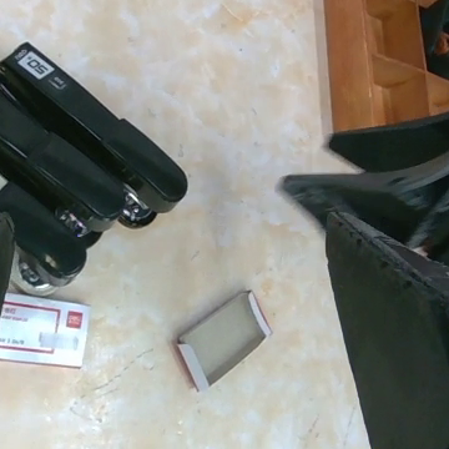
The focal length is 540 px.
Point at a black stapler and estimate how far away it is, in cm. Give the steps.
Position in the image: (29, 79)
Endpoints: (14, 51), (166, 211)
Apparent size = sqrt((166 - 14)**2 + (211 - 51)**2) = 221 px
True size ~ 14.2 cm
Distance from the camera = focal length * true size / apparent size = 540 * 14.2 / 221 = 34.7 cm
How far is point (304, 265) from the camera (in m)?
0.464
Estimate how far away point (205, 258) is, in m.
0.415
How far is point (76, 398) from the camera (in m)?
0.341
